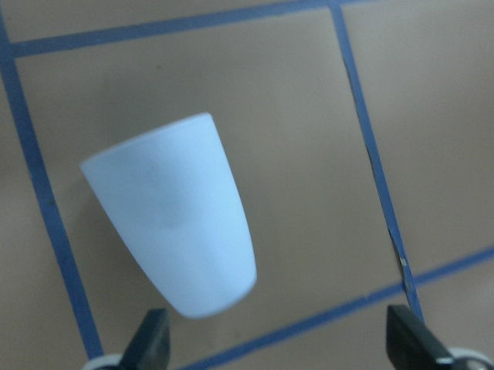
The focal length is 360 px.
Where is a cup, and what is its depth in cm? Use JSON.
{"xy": [164, 186], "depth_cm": 19.1}
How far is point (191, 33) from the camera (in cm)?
25.5
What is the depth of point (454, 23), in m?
0.313
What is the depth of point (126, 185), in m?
0.193
